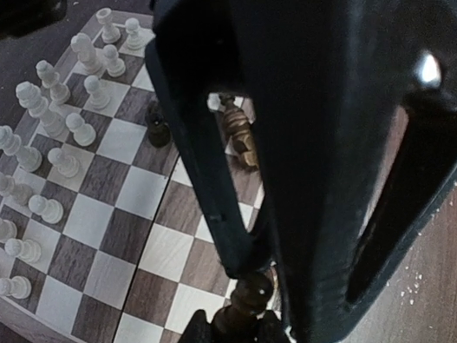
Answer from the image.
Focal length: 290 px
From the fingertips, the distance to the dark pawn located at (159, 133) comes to 134 millimetres.
